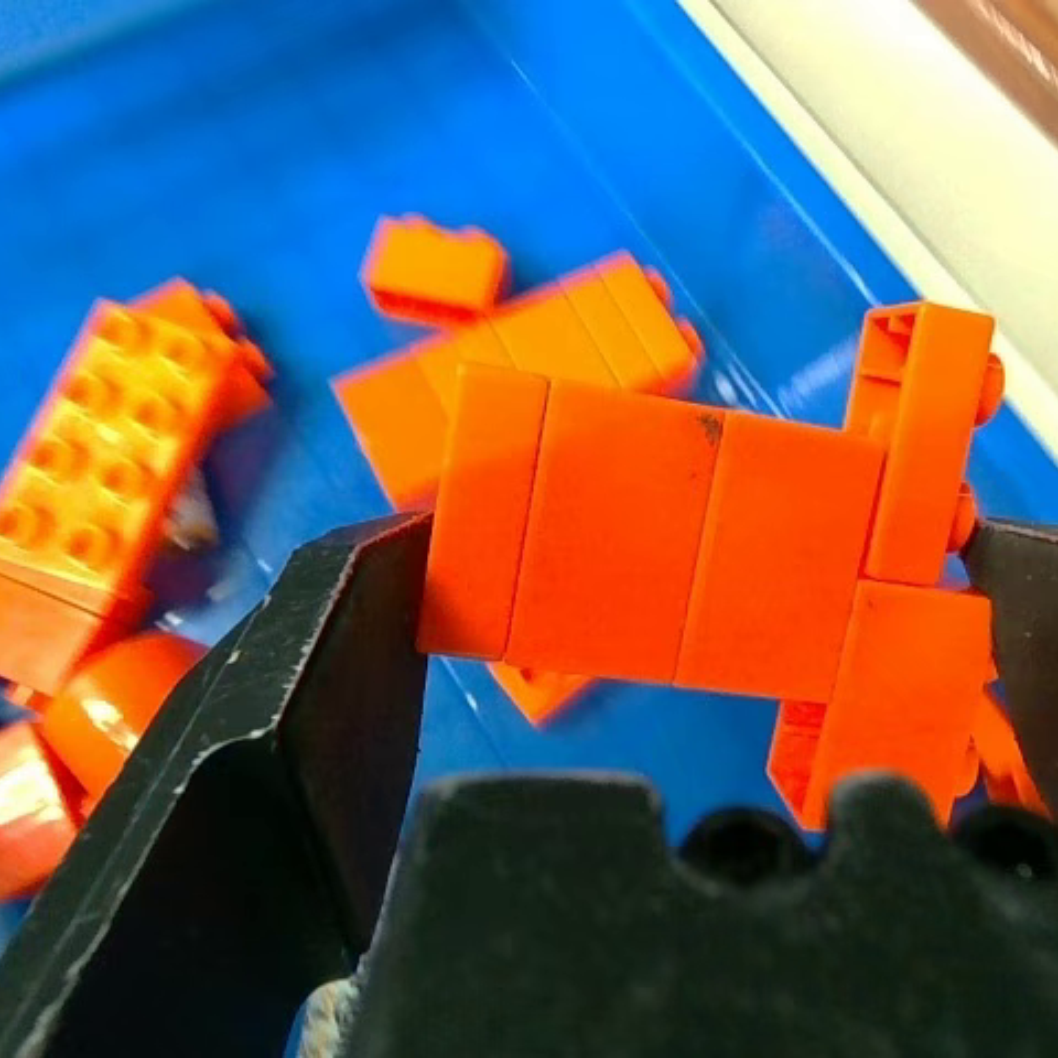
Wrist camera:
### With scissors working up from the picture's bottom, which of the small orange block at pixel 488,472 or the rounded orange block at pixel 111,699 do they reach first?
the rounded orange block

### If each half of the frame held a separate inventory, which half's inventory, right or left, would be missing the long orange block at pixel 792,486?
left

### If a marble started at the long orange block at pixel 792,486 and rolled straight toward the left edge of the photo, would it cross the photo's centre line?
yes

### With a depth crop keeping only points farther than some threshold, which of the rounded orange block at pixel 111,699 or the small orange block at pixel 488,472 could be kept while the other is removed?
the rounded orange block

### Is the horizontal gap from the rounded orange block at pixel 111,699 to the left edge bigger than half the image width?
no

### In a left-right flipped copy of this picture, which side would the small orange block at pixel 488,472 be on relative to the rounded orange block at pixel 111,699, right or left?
left

